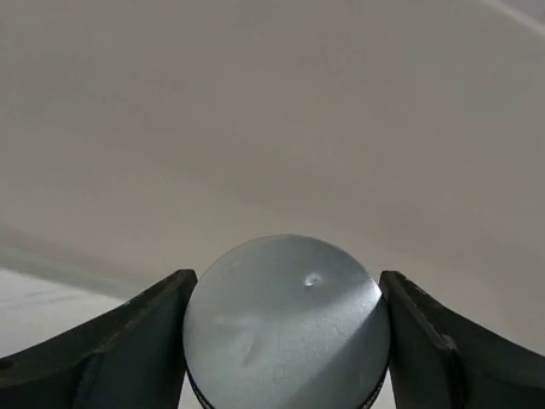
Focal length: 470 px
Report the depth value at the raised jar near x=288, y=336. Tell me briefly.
The distance between the lens and the raised jar near x=288, y=336 is 12 centimetres.
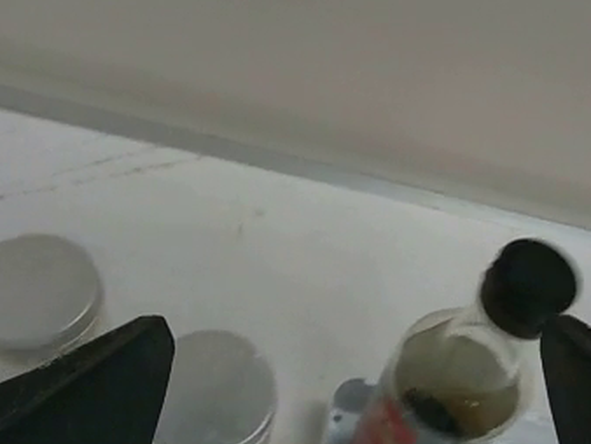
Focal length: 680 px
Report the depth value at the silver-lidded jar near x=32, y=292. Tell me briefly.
The distance between the lens and the silver-lidded jar near x=32, y=292 is 32 centimetres.
